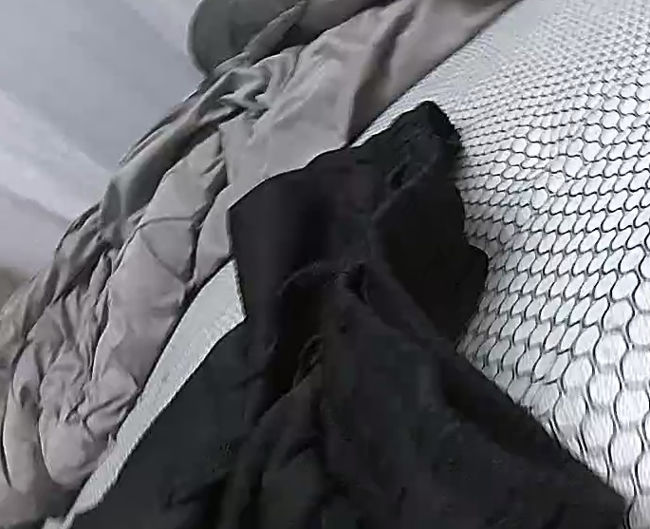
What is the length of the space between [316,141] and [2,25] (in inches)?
57.57

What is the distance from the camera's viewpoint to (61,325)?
3.181ft

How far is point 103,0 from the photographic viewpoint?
1.49 m

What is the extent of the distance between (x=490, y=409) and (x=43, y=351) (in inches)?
39.58

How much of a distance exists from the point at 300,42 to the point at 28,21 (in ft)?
4.19

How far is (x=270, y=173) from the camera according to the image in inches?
26.68

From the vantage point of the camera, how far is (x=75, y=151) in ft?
5.73

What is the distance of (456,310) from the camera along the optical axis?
233 mm

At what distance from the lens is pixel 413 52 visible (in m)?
0.58

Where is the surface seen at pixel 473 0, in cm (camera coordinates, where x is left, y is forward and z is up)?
(-13.3, 53.4, 26.9)

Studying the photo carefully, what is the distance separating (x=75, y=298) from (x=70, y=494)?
0.34 m

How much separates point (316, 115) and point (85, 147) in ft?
4.46

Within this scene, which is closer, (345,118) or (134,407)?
(345,118)

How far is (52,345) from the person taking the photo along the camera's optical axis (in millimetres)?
969

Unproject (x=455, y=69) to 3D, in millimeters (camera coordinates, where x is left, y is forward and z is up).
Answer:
(-113, 516, 183)

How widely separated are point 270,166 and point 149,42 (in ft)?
3.72

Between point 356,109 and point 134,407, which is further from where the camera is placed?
point 134,407

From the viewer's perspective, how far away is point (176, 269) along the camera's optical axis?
802 millimetres

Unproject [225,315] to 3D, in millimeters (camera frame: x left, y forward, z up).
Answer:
(106, 618, -52)

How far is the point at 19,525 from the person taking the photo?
962 mm
